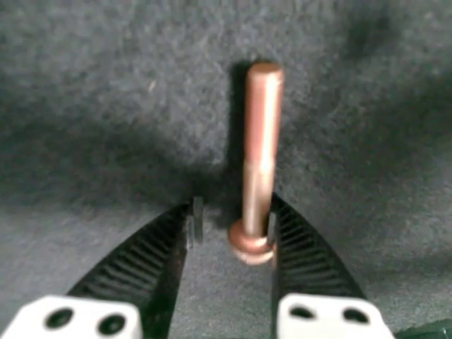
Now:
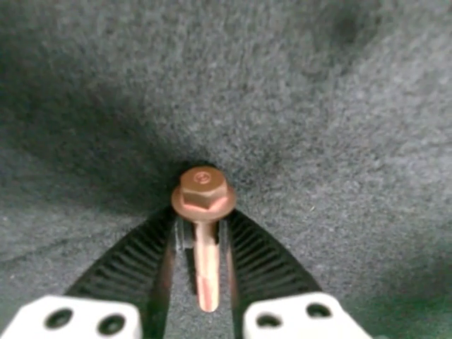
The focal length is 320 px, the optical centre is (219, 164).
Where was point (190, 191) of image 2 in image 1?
moved
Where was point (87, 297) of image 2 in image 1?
on the gripper
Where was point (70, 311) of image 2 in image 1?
on the gripper
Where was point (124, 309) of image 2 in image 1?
on the gripper
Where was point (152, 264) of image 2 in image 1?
on the gripper
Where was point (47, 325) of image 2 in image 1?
on the gripper
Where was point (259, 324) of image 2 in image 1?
on the gripper
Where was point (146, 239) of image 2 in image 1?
on the gripper
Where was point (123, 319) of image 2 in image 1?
on the gripper
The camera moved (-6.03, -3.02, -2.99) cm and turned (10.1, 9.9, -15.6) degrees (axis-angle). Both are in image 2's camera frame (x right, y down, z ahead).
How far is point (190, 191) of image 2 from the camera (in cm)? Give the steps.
Same point in image 1: it moved, so can't triangulate
Depth ≈ 11.0 cm
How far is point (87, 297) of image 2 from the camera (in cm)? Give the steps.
Same point in image 1: it moves with the camera, so can't triangulate
Depth ≈ 8.0 cm
